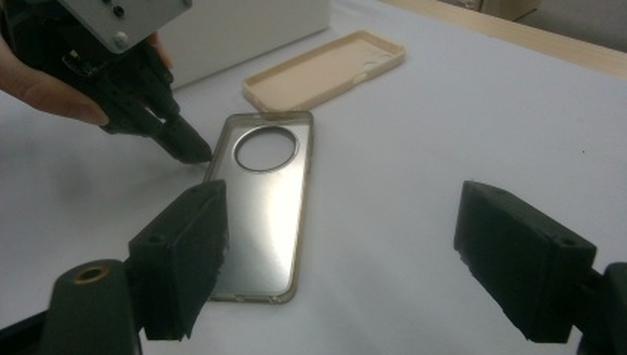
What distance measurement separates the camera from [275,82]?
34.0cm

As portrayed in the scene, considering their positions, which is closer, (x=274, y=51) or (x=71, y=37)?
(x=71, y=37)

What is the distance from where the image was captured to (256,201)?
236 mm

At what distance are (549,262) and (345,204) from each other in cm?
16.1

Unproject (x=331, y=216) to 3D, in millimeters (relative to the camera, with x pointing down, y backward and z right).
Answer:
(27, -220, 13)

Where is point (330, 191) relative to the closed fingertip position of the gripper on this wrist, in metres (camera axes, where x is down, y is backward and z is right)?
(0.004, -0.123, 0.004)

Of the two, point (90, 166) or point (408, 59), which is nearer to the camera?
point (90, 166)

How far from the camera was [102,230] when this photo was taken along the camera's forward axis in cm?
23.3

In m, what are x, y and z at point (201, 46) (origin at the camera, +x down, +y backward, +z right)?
(-0.138, -0.338, -0.117)

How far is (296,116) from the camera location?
0.297 meters

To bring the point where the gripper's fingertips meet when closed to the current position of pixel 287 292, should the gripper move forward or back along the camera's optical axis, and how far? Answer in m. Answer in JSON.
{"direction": "forward", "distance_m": 0.075}

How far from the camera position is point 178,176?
0.860 feet

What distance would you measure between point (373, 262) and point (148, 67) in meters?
0.198

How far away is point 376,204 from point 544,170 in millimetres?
123

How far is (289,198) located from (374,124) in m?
0.104

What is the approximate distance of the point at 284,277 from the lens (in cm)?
19.5

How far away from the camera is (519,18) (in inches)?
72.41

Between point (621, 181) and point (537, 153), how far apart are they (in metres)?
0.050

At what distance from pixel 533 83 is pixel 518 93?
0.080 ft

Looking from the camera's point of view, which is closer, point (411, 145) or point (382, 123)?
point (411, 145)

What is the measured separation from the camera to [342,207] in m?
0.224

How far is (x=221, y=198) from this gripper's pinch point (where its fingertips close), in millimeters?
41

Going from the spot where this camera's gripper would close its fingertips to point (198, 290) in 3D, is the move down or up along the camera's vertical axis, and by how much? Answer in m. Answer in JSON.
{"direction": "down", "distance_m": 0.020}

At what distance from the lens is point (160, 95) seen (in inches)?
8.95

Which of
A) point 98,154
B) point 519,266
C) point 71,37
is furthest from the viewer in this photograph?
point 98,154

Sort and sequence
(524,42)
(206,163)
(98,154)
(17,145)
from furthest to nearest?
(524,42)
(17,145)
(98,154)
(206,163)

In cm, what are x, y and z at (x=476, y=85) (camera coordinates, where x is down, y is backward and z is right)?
(-8.8, -30.3, 15.5)
